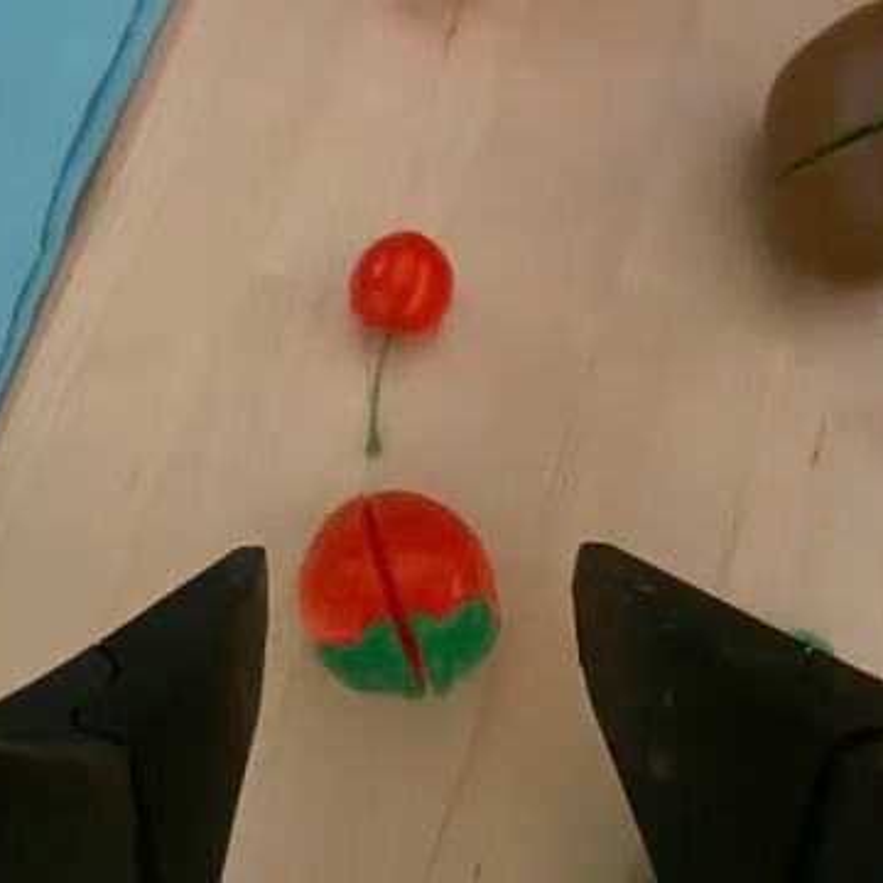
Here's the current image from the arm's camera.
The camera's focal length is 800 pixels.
To be placed on the small red cherry, does the small red-and-green toy strawberry located at (x=396, y=592) have to go down or up in the frame? up
Is the small red-and-green toy strawberry located at (x=396, y=592) narrow enough for the fingers, given they open to 1.6cm? No.
